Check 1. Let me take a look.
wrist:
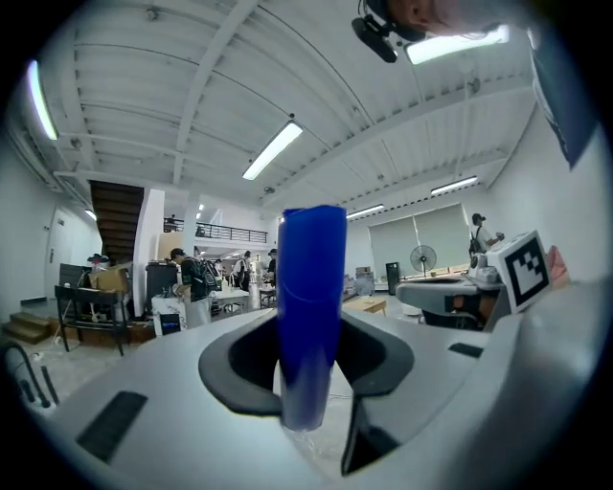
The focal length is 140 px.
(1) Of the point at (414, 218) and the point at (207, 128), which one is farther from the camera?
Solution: the point at (414, 218)
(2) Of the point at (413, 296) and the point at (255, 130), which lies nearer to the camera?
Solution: the point at (413, 296)
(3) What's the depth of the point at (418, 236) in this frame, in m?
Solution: ~3.92 m
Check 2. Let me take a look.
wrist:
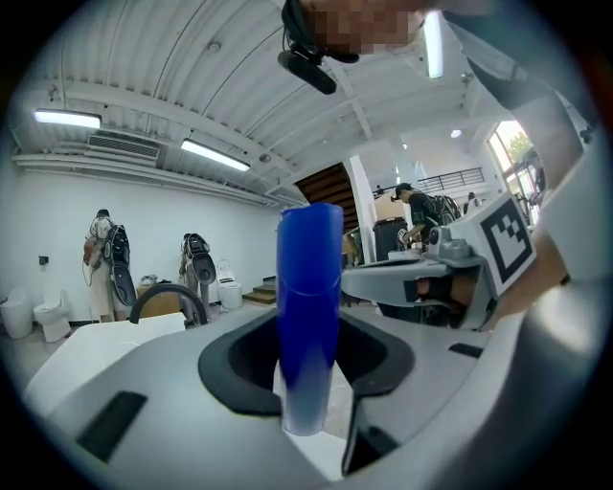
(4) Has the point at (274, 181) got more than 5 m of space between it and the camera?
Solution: no
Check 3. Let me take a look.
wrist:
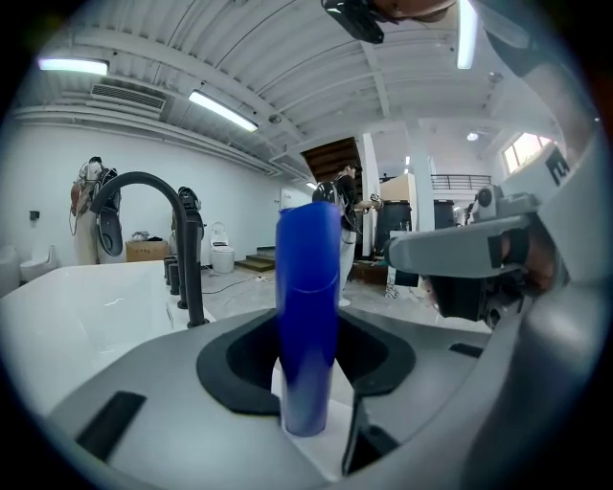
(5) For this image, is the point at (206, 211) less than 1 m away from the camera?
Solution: no
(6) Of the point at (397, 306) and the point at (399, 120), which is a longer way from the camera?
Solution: the point at (399, 120)
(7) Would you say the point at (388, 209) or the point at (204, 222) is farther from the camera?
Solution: the point at (204, 222)
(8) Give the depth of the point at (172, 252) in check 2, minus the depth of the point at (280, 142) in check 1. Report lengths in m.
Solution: 0.69 m
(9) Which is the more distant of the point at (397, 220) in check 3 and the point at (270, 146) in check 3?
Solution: the point at (270, 146) in check 3
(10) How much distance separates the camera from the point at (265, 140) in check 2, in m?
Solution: ~2.13 m
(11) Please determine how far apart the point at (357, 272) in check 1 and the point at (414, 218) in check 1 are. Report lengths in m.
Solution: ~2.66 m
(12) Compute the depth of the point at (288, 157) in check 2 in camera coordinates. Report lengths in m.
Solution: ~2.68 m
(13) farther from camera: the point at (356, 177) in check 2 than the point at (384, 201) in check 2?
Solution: no
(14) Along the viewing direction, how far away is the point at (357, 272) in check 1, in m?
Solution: ~4.92 m
